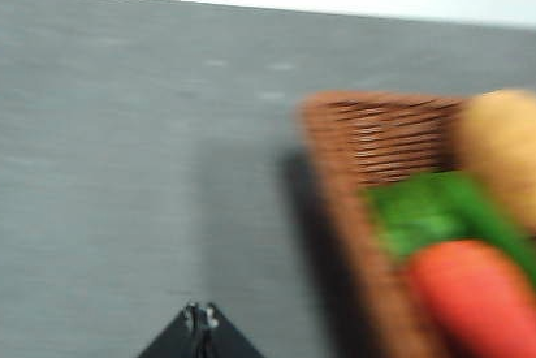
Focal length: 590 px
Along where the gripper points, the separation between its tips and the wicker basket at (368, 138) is 27 centimeters.
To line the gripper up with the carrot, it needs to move 12 centimeters to the right.
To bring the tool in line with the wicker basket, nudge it right.
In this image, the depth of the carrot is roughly 25 centimeters.
